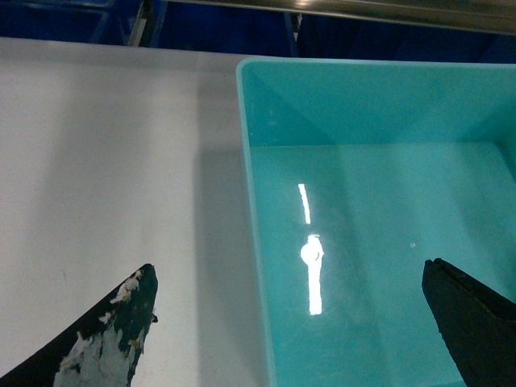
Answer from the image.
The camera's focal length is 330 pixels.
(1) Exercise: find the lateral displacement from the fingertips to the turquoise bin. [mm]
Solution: 110 mm to the right
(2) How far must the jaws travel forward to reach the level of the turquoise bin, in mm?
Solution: Roughly 219 mm
